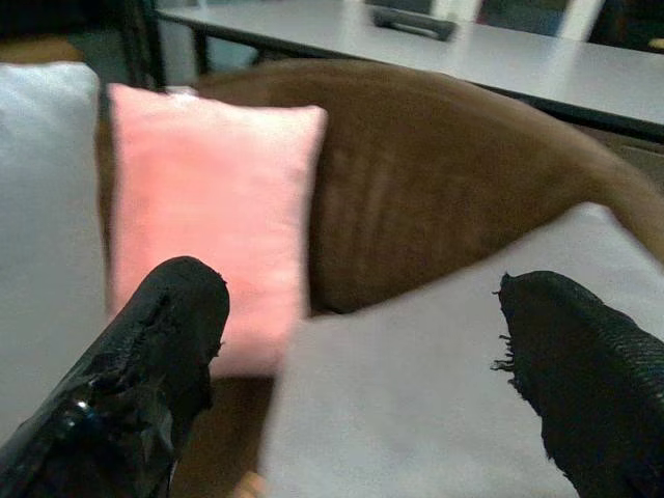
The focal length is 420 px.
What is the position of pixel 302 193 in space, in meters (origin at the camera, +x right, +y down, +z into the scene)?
(-0.042, -0.073, 0.602)

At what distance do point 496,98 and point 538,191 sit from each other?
0.553 ft

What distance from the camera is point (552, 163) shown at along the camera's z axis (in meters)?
0.527

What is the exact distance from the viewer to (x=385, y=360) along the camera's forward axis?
0.415 meters

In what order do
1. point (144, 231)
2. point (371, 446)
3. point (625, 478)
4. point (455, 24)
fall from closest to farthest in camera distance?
point (625, 478) < point (371, 446) < point (144, 231) < point (455, 24)

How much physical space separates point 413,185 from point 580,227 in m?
0.242

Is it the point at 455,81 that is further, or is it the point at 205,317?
the point at 455,81

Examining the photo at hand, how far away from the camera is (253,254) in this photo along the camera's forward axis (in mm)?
556

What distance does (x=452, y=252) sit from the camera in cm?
57.9

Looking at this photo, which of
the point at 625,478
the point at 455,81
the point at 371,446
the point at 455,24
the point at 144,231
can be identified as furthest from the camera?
the point at 455,24

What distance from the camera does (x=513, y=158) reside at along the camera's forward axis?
1.798ft

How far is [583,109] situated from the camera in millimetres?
625

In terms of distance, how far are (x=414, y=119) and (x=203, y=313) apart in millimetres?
580

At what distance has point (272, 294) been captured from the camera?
0.567 meters

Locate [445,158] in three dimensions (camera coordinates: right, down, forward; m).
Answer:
(0.158, -0.120, 0.588)

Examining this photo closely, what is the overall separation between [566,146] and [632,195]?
3.85 inches

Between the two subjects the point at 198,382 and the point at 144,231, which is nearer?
the point at 198,382

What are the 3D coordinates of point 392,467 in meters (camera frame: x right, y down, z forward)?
(0.051, 0.185, 0.351)

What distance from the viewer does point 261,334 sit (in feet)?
1.818

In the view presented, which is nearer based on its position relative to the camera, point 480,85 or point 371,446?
point 371,446

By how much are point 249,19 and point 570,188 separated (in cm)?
80.6

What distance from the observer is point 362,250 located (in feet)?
2.120

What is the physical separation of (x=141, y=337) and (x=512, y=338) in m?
0.079
